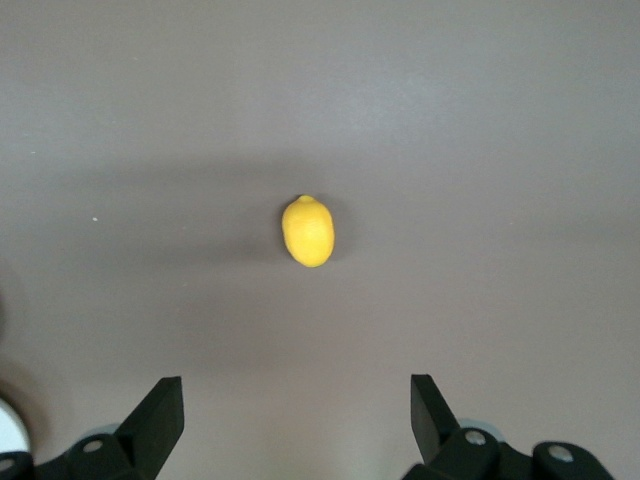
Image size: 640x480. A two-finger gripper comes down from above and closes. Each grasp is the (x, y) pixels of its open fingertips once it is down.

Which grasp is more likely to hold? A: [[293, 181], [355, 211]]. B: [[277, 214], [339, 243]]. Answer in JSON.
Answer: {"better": "B", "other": "slips"}

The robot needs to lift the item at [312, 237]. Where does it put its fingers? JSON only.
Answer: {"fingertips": [[277, 236], [341, 224]]}

